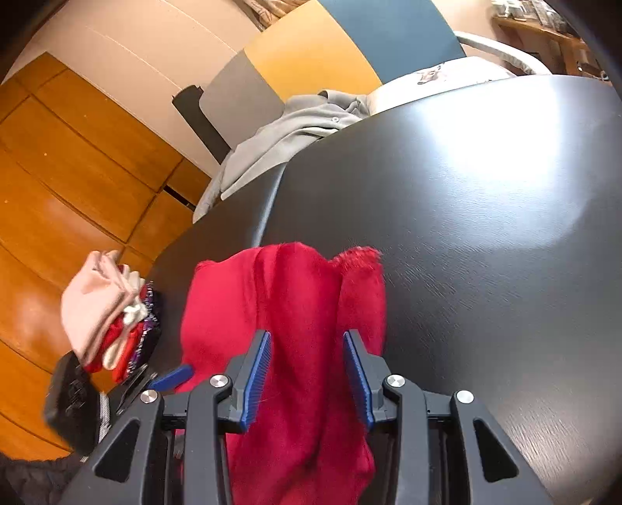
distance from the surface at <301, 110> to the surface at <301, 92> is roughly 0.148 metres
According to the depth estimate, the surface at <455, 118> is 0.246 metres from the camera.
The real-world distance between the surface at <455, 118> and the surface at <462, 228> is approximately 0.203 metres.
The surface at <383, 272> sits 0.225 metres from the camera.
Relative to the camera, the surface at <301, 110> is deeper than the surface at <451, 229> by 0.513 metres.
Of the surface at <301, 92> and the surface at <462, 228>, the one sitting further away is the surface at <301, 92>.
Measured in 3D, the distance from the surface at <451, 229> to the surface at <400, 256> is 0.059 metres.
